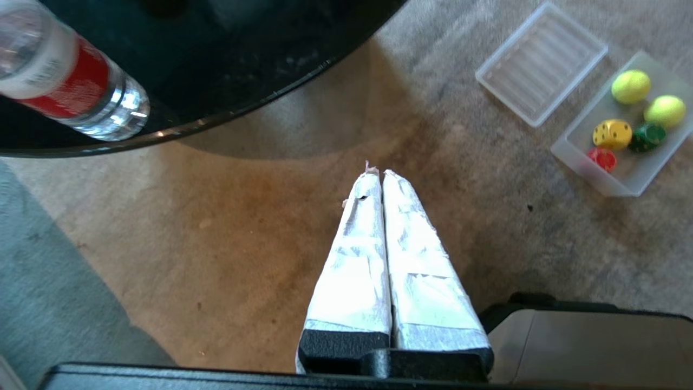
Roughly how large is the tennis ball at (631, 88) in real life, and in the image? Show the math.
Real size ≈ 6.8 cm
Opposite edges: (623, 72), (638, 101)
Size in the image = √((638 - 623)² + (101 - 72)²) = 33 px
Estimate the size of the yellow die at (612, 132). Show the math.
Real size ≈ 6.1 cm
Opposite edges: (612, 119), (612, 149)
Size in the image = 149 - 119 = 30 px
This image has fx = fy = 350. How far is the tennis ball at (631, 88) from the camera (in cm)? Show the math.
Depth = focal length · real size / size in the image = 350 · 6.8 / 33 = 72.1 cm
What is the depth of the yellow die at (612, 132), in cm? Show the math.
Depth = focal length · real size / size in the image = 350 · 6.1 / 30 = 71.2 cm
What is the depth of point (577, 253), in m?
0.721
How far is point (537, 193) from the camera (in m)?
0.742
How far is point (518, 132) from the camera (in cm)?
76.4
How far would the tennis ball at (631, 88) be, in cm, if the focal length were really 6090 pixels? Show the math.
Depth = focal length · real size / size in the image = 6090 · 6.8 / 33 = 1254.9 cm
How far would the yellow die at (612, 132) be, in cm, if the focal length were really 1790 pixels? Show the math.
Depth = focal length · real size / size in the image = 1790 · 6.1 / 30 = 364.0 cm
